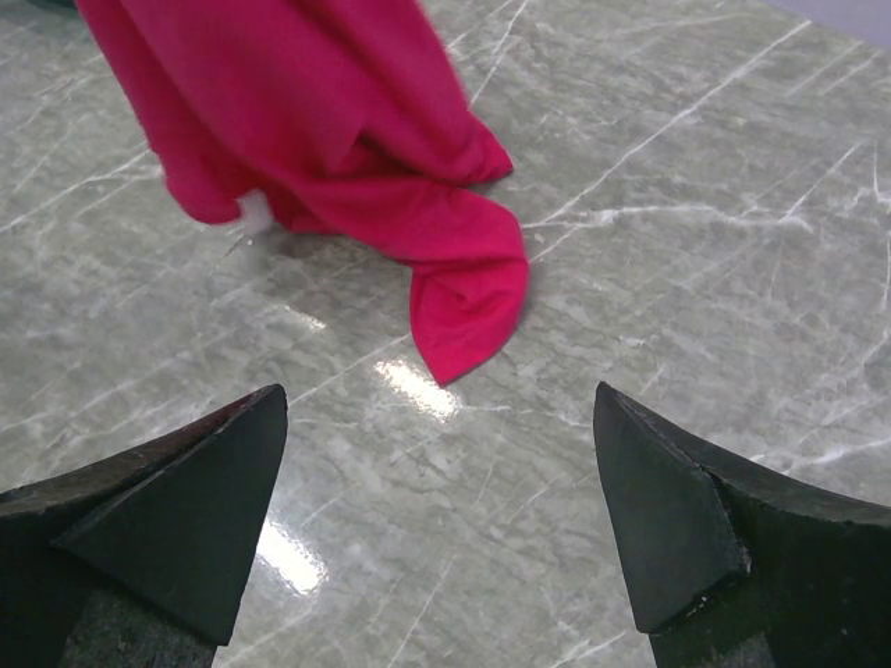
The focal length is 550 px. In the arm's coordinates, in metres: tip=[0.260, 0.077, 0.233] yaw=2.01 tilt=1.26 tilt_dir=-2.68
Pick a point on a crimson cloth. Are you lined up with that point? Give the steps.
Crimson cloth: at (326, 105)
Where the gripper would land, going straight down: (480, 490)
Gap right in the picture ≈ -0.073 m
Gap up in the picture ≈ 0.188 m
Picture right, in the arm's axes = (cos(yaw), sin(yaw)) = (cos(2.01), sin(2.01)) = (-0.425, 0.905)
Picture up, in the arm's axes = (-sin(yaw), cos(yaw)) = (-0.905, -0.425)
Move = gap right × picture right + gap up × picture up = -0.073 × (-0.425, 0.905) + 0.188 × (-0.905, -0.425) = (-0.139, -0.146) m
Goal = tip + move = (0.260, 0.077) + (-0.139, -0.146) = (0.121, -0.069) m
Distance to move = √((-0.139)² + (-0.146)²) = 0.202 m
Lined up (within 0.02 m)? 0.202 ≥ 0.02, so no
